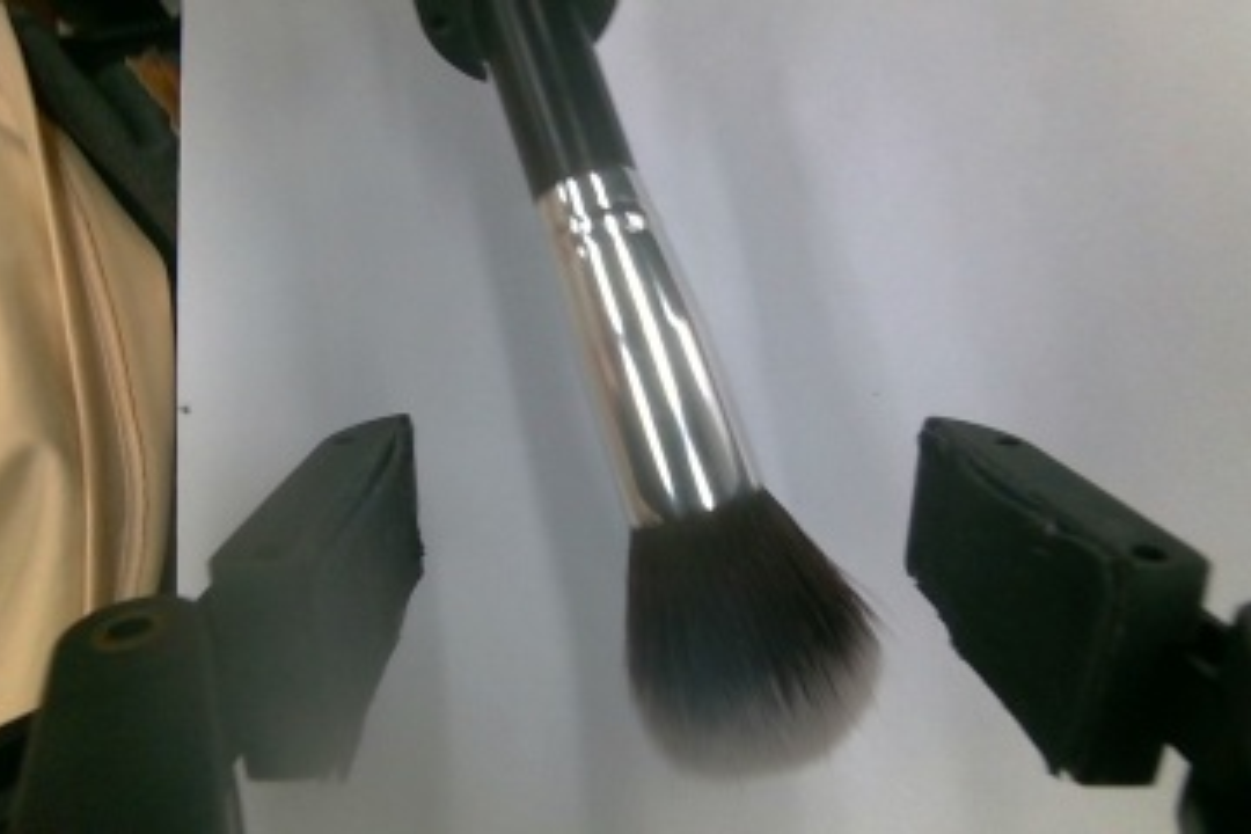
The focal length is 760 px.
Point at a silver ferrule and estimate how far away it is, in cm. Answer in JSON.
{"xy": [672, 436], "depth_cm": 10.4}
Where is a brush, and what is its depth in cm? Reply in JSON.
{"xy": [752, 648], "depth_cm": 10.3}
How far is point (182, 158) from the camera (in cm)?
19.5
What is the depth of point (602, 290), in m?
0.106
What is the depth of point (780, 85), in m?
0.183
